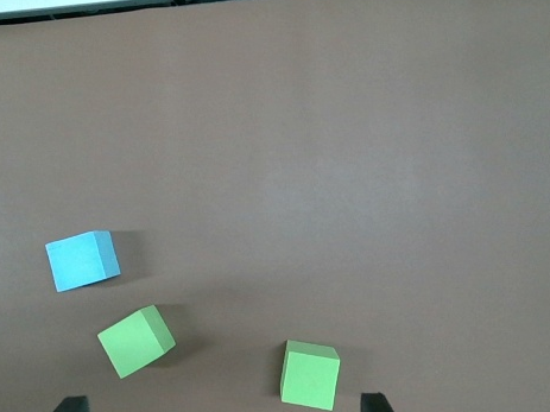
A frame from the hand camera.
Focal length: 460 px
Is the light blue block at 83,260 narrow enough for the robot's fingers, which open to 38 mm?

Nope

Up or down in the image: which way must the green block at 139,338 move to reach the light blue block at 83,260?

up

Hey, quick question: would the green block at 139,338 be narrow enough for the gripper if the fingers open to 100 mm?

Yep

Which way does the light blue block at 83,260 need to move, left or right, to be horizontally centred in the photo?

right

